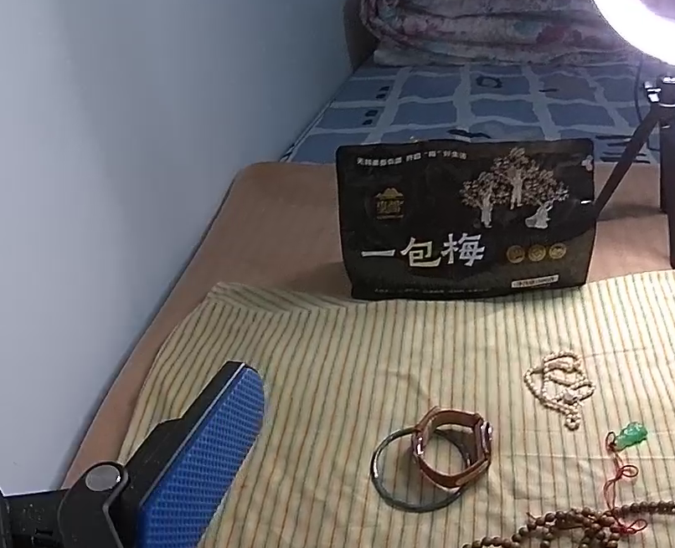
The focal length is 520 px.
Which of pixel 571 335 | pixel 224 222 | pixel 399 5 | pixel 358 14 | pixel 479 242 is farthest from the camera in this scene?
pixel 358 14

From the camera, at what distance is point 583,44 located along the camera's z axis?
3.510 ft

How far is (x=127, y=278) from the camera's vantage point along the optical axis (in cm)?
50.3

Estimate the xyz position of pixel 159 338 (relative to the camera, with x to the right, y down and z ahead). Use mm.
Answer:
(-180, 65, 492)

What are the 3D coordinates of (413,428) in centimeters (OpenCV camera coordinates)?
(5.3, 11.7, 37.4)

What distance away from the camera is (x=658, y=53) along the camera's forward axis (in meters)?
0.378

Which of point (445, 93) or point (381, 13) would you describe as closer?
point (445, 93)

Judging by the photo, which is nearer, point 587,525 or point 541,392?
point 587,525

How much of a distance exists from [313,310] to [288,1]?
621 millimetres

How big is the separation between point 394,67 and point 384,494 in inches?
43.42

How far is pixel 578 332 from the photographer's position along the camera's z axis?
41.7cm

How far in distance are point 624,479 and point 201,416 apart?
0.320m

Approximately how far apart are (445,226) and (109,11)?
1.274 ft

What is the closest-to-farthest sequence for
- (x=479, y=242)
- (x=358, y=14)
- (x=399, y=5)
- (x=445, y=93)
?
(x=479, y=242)
(x=445, y=93)
(x=399, y=5)
(x=358, y=14)

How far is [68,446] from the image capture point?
40.1 centimetres

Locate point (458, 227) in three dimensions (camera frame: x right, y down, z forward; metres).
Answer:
(0.109, -0.042, 0.455)

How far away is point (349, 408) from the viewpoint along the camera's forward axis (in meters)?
0.399

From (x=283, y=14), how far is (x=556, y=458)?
0.806 meters

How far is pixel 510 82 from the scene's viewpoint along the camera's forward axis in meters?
1.018

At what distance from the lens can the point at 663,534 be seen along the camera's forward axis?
25.7 cm

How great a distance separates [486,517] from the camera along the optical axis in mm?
307

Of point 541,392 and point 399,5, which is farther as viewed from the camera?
point 399,5

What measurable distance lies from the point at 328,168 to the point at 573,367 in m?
0.456
